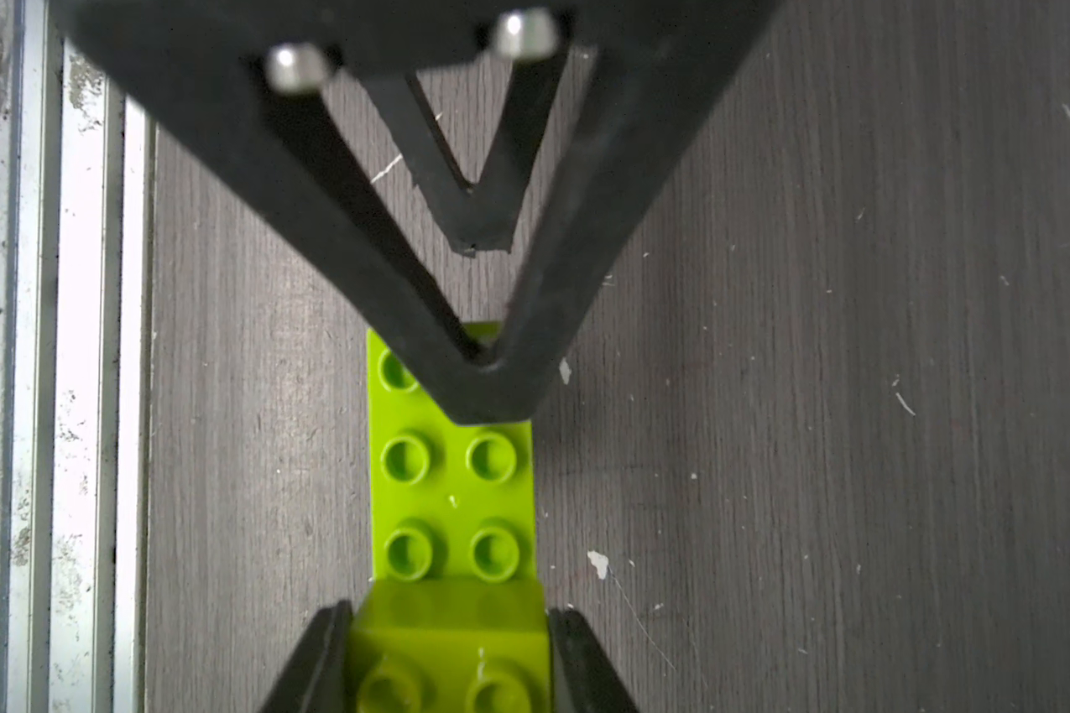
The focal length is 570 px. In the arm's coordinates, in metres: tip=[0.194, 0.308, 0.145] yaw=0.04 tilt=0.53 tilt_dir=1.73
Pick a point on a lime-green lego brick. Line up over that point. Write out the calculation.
Lime-green lego brick: at (453, 476)
Going straight down, the gripper lands at: (466, 638)
Error right in the image ~ -0.003 m
Error up in the image ~ 0.023 m
Image right, in the arm's axes = (cos(yaw), sin(yaw)) = (cos(0.04), sin(0.04)) = (0.999, 0.040)
Image up, in the arm's axes = (-sin(yaw), cos(yaw)) = (-0.040, 0.999)
Move = error right * image right + error up * image up = -0.003 * (0.999, 0.040) + 0.023 * (-0.040, 0.999) = (-0.004, 0.023) m
New position = tip + move = (0.194, 0.308) + (-0.004, 0.023) = (0.190, 0.331) m
Distance to move = sqrt((-0.004)**2 + 0.023**2) = 0.023 m
Lined up before moving (within 0.02 m)? 0.023 >= 0.02, so no
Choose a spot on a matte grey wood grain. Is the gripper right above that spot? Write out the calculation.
Matte grey wood grain: at (918, 424)
Going straight down, the gripper lands at: (466, 638)
Error right in the image ~ 0.163 m
Error up in the image ~ 0.021 m
Image right, in the arm's axes = (cos(yaw), sin(yaw)) = (cos(0.04), sin(0.04)) = (0.999, 0.040)
Image up, in the arm's axes = (-sin(yaw), cos(yaw)) = (-0.040, 0.999)
Move = error right * image right + error up * image up = 0.163 * (0.999, 0.040) + 0.021 * (-0.040, 0.999) = (0.162, 0.027) m
New position = tip + move = (0.194, 0.308) + (0.162, 0.027) = (0.356, 0.335) m
Distance to move = sqrt(0.162**2 + 0.027**2) = 0.164 m
Lined up (within 0.02 m)? 0.164 >= 0.02, so no
